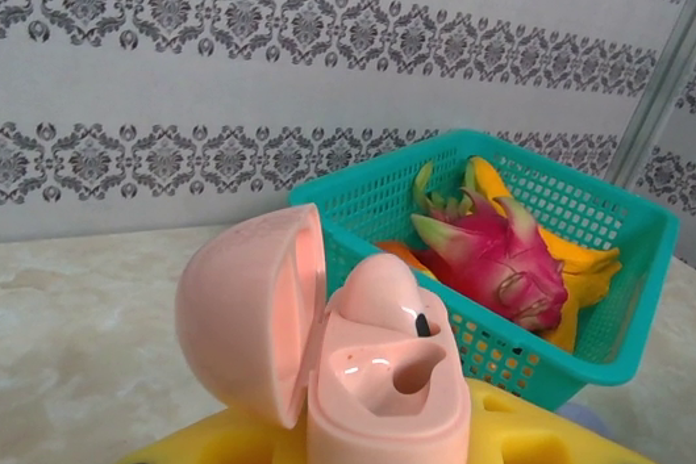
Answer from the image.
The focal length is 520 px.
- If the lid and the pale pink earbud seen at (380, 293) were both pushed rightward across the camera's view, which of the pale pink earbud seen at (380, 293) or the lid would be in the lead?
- The pale pink earbud
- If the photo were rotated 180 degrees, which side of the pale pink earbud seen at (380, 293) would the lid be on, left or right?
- Right
